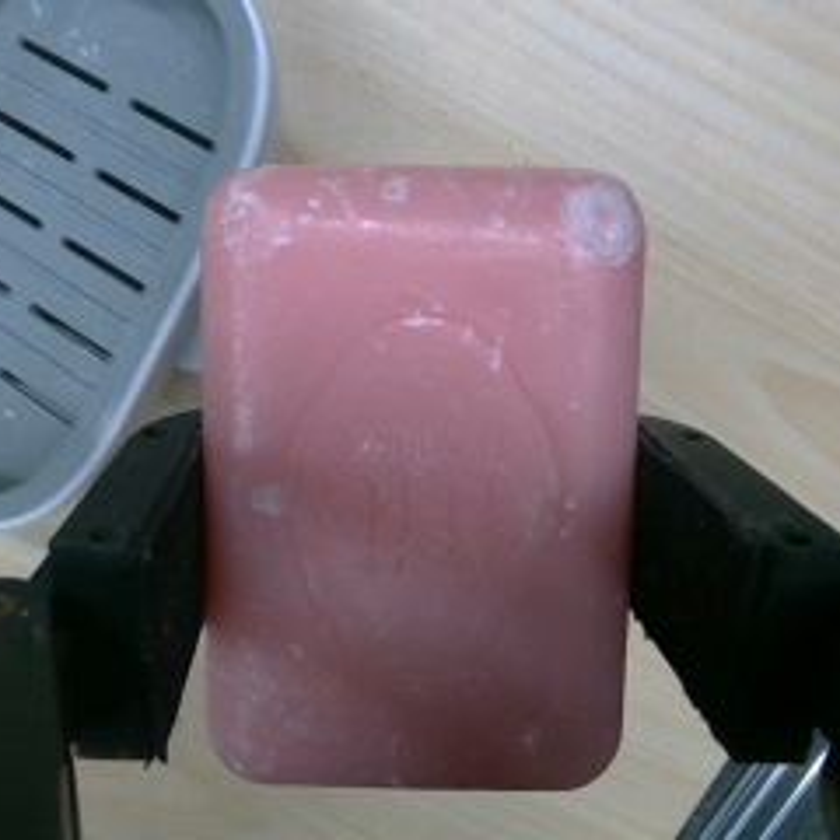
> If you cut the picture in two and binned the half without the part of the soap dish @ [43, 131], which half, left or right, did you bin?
right
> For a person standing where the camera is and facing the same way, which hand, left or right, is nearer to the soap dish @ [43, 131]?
left
